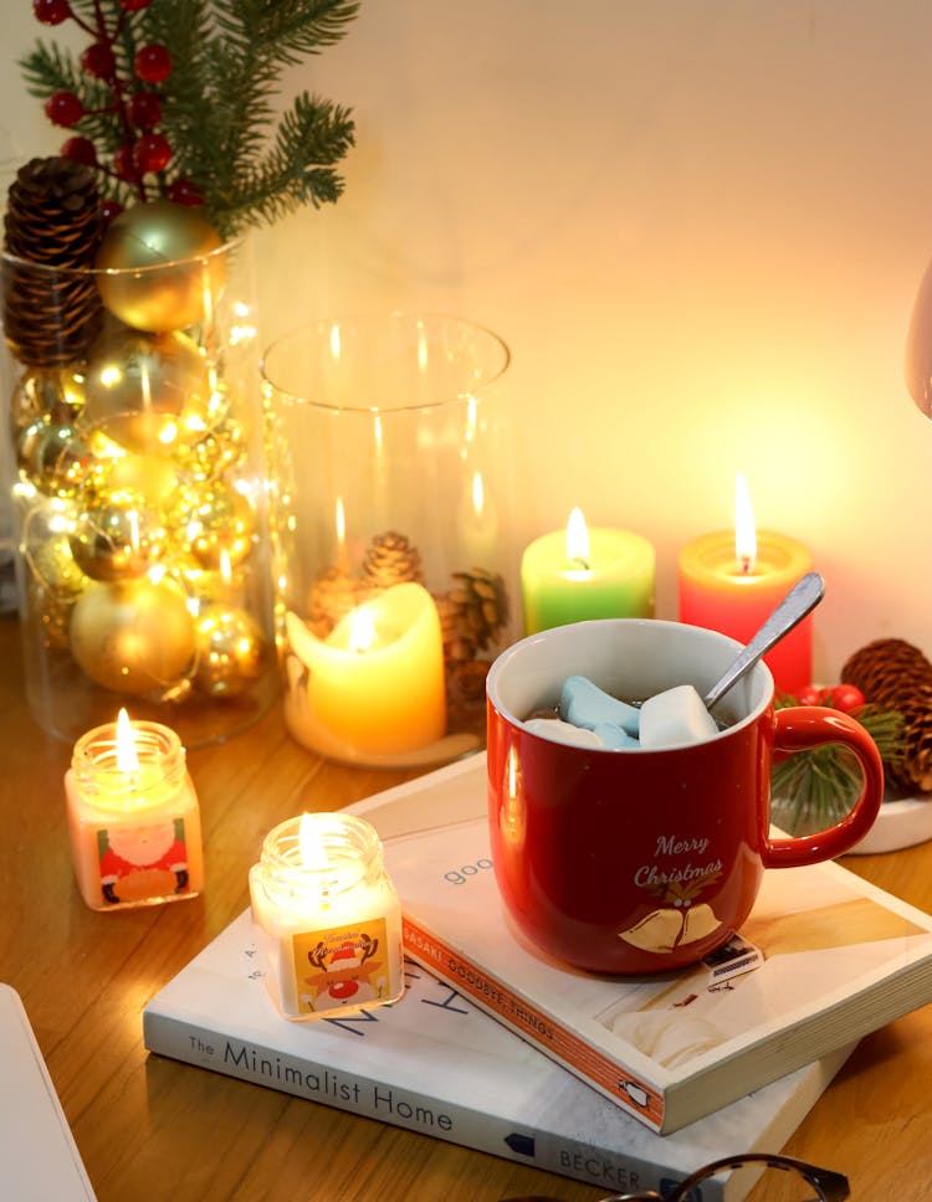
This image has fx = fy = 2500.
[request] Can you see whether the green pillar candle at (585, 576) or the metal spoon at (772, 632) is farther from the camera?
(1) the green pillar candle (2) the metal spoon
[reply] 1
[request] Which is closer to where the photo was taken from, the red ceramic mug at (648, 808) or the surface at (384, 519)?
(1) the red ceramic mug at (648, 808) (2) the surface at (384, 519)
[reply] 1
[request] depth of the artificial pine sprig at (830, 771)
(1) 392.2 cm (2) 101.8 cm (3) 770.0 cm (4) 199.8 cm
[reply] 2
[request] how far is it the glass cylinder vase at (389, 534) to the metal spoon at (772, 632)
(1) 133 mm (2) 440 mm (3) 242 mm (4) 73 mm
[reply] 3
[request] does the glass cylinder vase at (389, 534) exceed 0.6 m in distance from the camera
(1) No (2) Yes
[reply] 2
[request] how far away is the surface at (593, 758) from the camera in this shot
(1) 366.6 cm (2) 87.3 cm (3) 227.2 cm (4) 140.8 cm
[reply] 2
